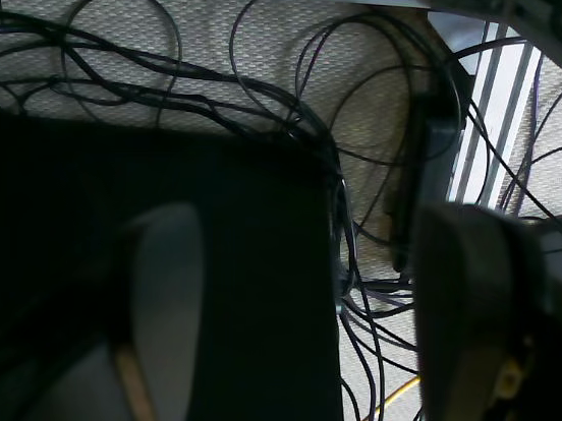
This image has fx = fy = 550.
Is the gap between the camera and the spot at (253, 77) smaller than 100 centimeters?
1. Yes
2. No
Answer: 1
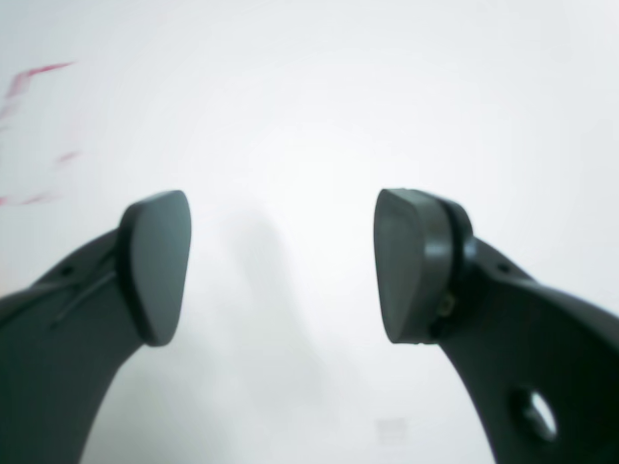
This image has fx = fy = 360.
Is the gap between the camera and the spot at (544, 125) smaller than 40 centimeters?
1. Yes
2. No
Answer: 1
